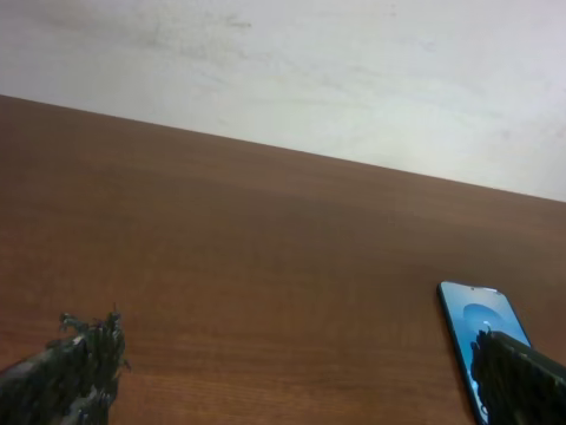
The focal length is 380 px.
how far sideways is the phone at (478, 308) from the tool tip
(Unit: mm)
right by 173 mm
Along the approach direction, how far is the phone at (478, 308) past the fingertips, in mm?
230 mm
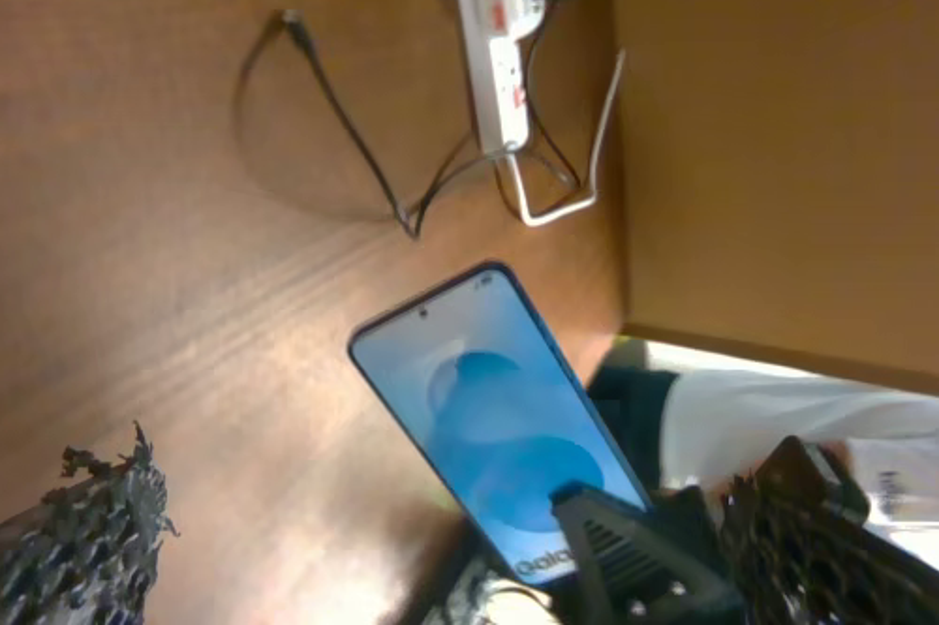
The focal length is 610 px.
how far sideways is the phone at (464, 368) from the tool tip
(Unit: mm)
right by 4 mm
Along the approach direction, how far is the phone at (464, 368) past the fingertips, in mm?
147 mm
